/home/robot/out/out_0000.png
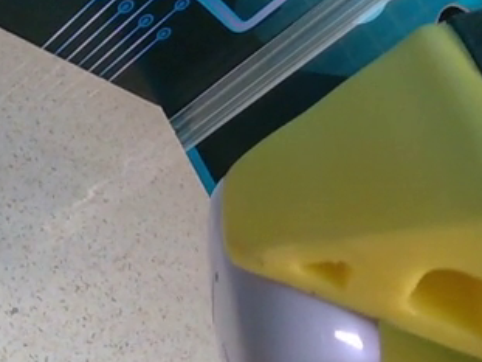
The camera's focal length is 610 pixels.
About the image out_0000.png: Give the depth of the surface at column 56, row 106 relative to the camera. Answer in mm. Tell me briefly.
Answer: Roughly 543 mm.
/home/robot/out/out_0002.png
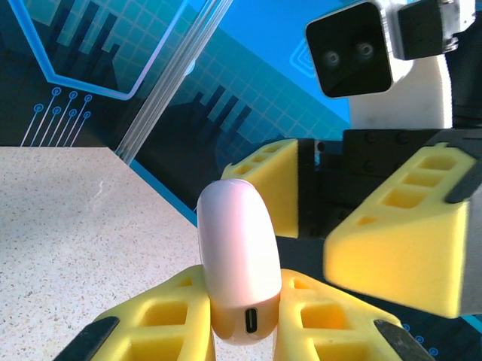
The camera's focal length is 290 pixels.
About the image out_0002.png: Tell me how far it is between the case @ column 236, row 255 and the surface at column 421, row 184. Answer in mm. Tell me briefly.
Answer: About 67 mm apart.
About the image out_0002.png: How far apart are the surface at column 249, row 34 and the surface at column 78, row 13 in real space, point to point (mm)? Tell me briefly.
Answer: Just about 369 mm.
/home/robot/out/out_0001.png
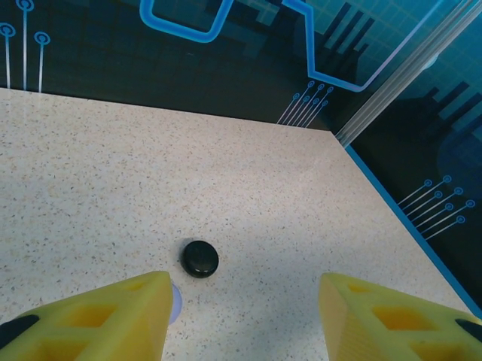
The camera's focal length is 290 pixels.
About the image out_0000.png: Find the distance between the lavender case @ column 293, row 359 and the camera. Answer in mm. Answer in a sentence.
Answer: The camera is 78 mm from the lavender case @ column 293, row 359.
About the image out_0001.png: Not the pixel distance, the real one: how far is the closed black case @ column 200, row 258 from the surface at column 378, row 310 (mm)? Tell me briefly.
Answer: Best guess: 316 mm.
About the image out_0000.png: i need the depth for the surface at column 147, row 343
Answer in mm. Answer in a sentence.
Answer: I'd say 443 mm.
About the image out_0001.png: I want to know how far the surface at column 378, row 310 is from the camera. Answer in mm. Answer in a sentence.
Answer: The depth is 67 mm.
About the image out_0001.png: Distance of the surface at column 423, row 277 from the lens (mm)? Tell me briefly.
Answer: Somewhere near 612 mm.
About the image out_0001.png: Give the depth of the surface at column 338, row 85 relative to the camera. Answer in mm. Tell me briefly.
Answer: About 726 mm from the camera.
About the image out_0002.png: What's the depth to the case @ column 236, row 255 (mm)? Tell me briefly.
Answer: Estimated at 72 mm.
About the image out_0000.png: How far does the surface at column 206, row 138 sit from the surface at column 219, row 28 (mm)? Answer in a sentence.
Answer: My estimate is 177 mm.
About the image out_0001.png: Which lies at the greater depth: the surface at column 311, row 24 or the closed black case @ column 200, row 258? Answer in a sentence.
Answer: My answer is the surface at column 311, row 24.
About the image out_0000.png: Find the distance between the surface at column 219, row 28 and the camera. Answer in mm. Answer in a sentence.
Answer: The camera is 714 mm from the surface at column 219, row 28.
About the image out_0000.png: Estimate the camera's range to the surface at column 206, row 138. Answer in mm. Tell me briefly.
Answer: Maybe 841 mm.
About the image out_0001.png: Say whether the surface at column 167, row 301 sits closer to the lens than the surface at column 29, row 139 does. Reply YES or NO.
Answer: YES
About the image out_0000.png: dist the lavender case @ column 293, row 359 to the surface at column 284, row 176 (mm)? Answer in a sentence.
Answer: It comes to 24 mm.
